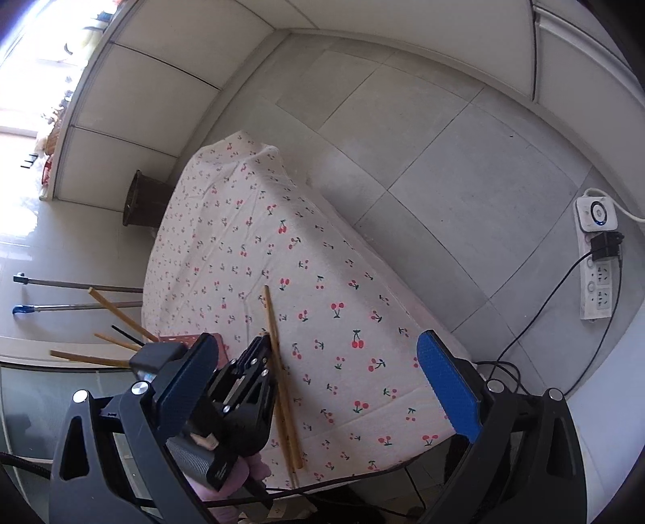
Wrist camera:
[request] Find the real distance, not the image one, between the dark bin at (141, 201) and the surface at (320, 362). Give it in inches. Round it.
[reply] 40
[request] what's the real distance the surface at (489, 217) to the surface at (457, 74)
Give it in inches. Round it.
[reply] 15
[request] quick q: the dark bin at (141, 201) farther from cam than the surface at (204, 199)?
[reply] yep
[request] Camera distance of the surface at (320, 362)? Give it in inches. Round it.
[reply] 9
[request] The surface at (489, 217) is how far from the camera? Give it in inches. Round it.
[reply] 14
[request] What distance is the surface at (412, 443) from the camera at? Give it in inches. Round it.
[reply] 7
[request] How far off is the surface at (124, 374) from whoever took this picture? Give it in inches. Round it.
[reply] 20
